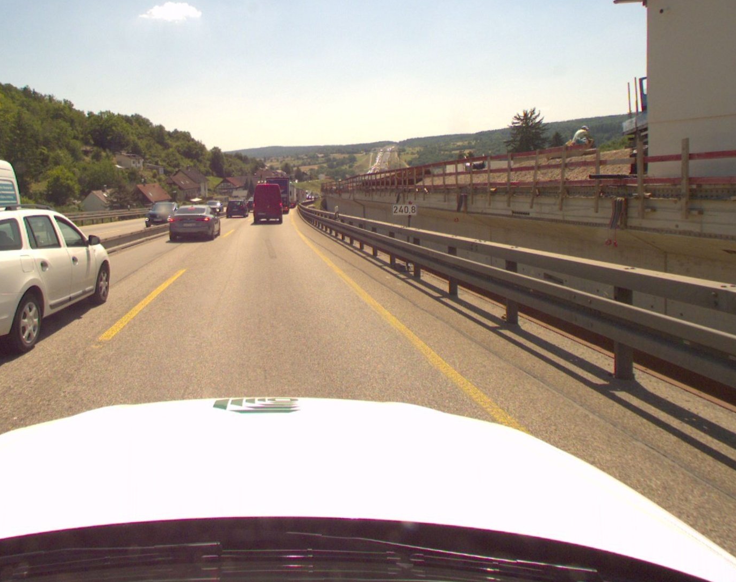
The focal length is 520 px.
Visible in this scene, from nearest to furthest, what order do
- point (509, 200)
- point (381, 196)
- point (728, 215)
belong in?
point (728, 215)
point (509, 200)
point (381, 196)

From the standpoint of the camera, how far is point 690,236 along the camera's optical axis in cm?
1342

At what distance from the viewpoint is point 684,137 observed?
13.8m

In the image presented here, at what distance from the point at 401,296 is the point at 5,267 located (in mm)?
5847

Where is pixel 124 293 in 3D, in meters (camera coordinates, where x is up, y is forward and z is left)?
(-0.12, 8.24, 4.10)

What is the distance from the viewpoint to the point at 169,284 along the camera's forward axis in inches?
365

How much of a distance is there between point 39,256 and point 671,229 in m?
13.6

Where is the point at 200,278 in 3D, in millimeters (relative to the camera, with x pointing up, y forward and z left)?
(186, 9974, 3362)

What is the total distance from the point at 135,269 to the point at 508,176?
18253 millimetres

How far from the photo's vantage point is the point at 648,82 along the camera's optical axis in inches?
562

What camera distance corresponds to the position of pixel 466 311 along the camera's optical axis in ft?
25.3

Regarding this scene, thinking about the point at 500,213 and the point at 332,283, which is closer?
the point at 332,283

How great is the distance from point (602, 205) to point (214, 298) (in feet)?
39.4

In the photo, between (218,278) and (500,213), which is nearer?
(218,278)

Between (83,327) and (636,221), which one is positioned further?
(636,221)

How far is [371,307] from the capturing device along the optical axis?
7763 mm

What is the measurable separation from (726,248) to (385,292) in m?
8.30

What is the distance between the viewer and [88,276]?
6.79 meters

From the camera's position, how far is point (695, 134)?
13.6 metres

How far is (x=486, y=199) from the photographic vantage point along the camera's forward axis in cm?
2280

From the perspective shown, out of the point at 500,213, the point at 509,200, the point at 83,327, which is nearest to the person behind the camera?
the point at 83,327

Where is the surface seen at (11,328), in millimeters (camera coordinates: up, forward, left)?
(-424, 4573, 3472)

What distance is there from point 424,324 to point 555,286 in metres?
1.79
